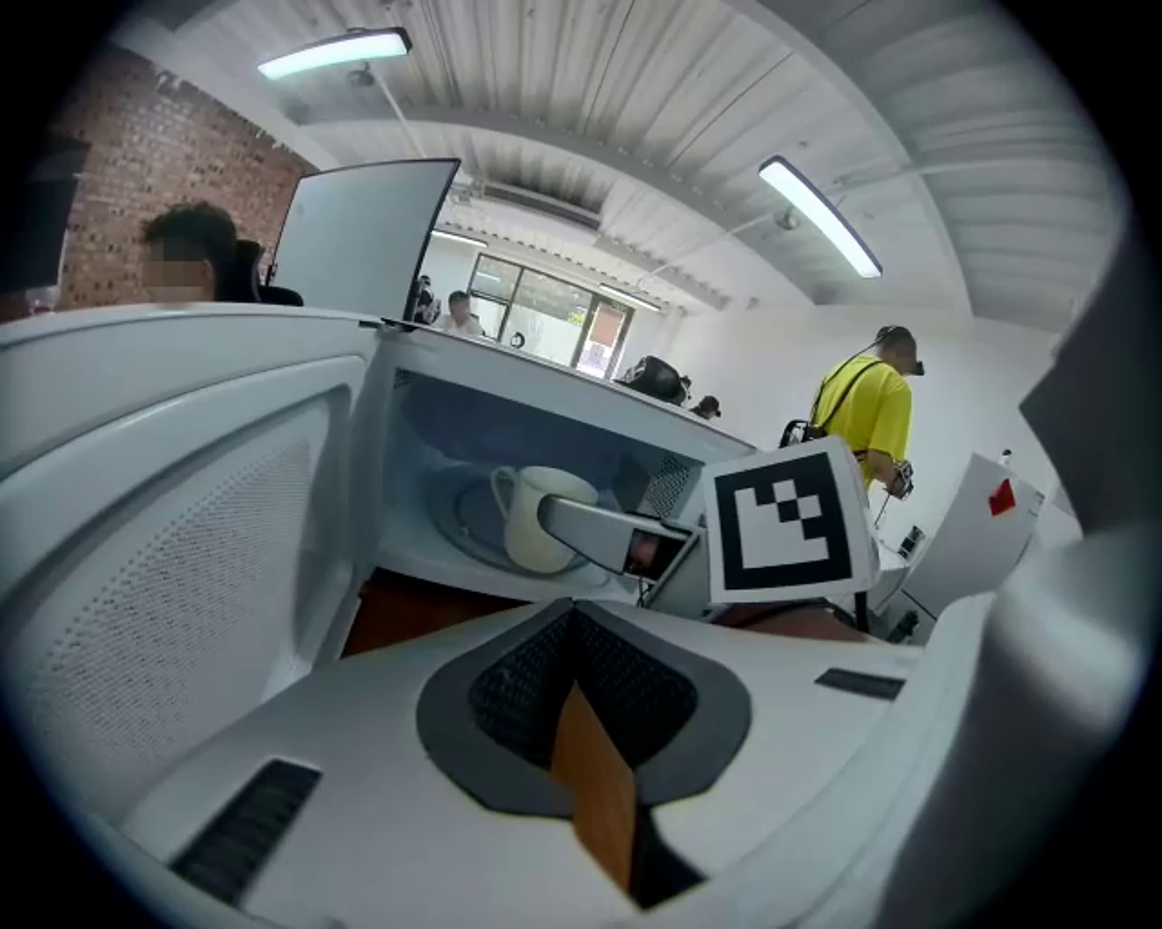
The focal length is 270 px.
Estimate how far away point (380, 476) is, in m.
0.209
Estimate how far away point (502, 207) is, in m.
2.631
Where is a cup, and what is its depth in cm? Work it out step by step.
Location: (531, 547)
Edge pixels: (513, 559), (552, 468)
Size in the image = sqrt((552 - 513)^2 + (559 - 468)^2) = 99 px
Physical size: about 10.8 cm
Depth = focal length * physical size / size in the image = 270 * 10.8 / 99 = 29.5 cm
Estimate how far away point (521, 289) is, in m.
4.352
